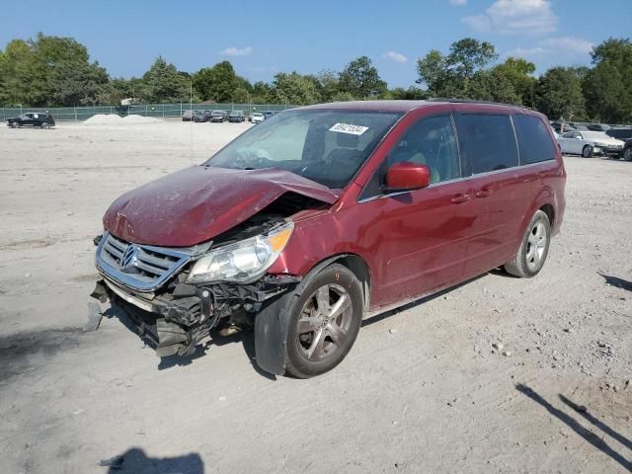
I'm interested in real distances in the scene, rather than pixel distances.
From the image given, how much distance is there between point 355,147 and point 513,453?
2.44 metres

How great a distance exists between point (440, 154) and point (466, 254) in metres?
0.97

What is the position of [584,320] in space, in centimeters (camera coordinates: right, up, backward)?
(251, -78, -503)

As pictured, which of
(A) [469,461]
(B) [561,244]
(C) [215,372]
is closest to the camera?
(A) [469,461]

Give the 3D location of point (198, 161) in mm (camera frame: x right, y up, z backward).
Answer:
(-4125, 2663, -18969)

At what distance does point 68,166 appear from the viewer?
1627 cm

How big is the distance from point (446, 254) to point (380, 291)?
886mm

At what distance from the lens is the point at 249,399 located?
3.55 metres

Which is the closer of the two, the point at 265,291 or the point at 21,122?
the point at 265,291

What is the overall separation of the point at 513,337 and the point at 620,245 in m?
4.39

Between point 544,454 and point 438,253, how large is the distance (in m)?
1.94

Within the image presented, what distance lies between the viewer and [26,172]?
565 inches

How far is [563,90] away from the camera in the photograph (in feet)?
244

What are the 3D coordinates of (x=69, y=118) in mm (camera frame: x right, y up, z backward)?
(-31052, 14873, -67812)

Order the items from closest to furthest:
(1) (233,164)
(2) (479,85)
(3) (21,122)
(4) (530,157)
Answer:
(1) (233,164), (4) (530,157), (3) (21,122), (2) (479,85)

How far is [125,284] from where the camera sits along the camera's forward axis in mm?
3590

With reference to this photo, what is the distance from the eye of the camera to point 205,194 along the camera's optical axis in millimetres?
3697

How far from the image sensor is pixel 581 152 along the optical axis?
3008 centimetres

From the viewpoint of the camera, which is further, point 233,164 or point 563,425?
point 233,164

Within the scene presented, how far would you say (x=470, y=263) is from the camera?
5.11 m

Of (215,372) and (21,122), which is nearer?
(215,372)

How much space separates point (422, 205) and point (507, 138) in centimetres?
186

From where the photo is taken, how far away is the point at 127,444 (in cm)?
306
